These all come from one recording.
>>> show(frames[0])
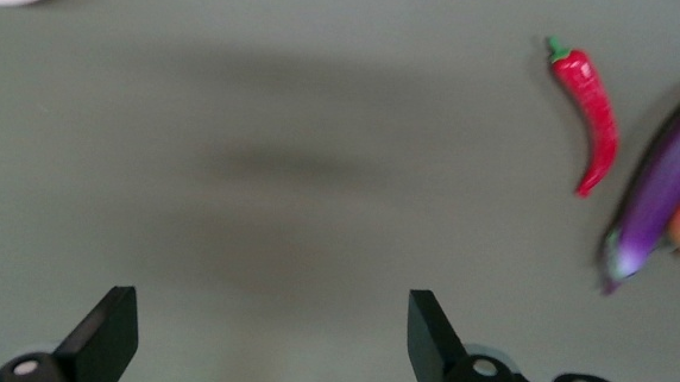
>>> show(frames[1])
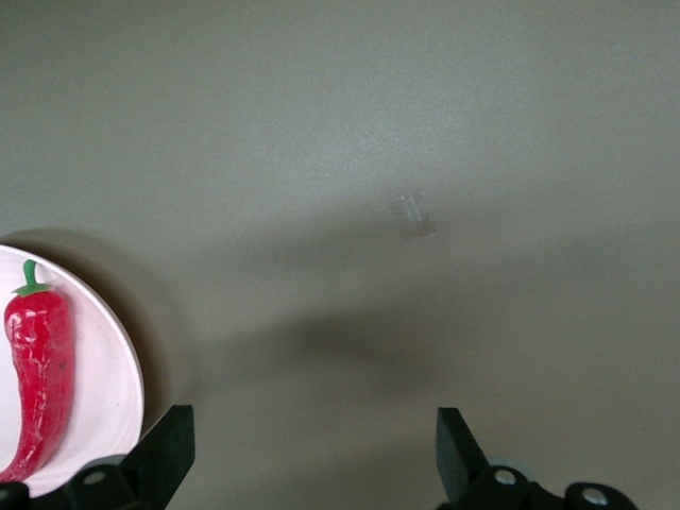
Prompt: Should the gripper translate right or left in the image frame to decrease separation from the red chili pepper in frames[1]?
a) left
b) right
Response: a

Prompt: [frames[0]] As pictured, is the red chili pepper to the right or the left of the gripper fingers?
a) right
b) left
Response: a

